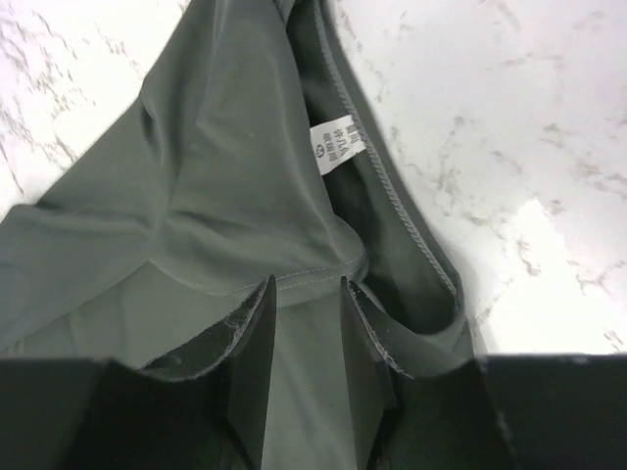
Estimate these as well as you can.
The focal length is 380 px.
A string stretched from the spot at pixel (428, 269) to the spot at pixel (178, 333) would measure 19.1 centimetres.
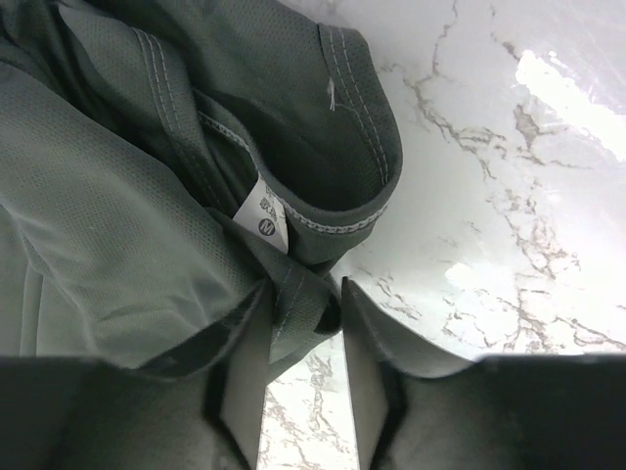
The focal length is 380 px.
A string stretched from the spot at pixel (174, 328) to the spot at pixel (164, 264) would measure 4.1 centimetres.
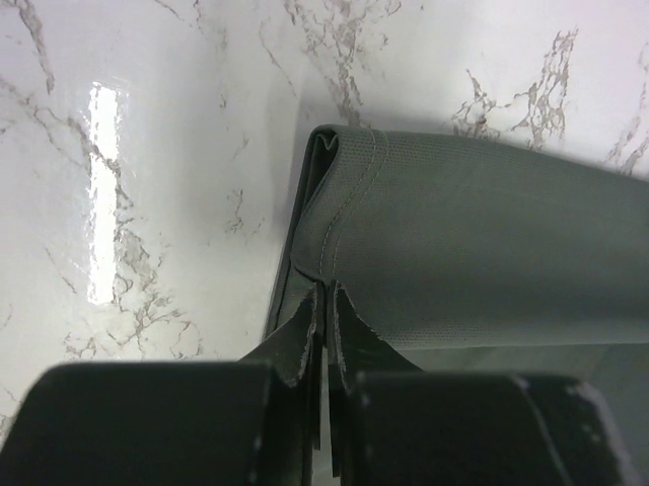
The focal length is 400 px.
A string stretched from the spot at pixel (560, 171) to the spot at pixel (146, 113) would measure 19.2 centimetres.
